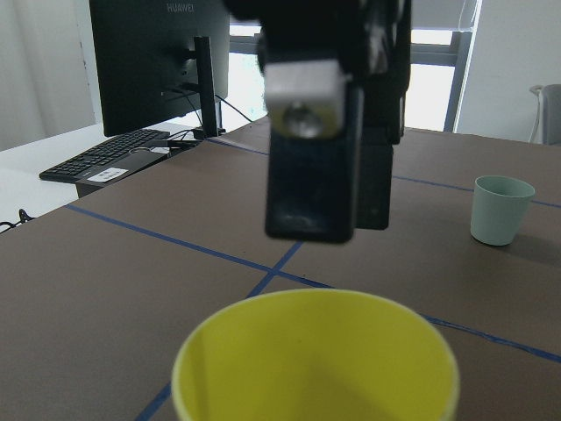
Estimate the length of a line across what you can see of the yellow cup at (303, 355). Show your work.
Physical span ≈ 7.6 cm
Endpoints: (178, 355), (452, 355)
Span in the image = 452 - 178 = 274 px
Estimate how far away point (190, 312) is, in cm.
45.4
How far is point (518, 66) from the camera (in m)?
1.99
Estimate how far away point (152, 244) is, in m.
0.58
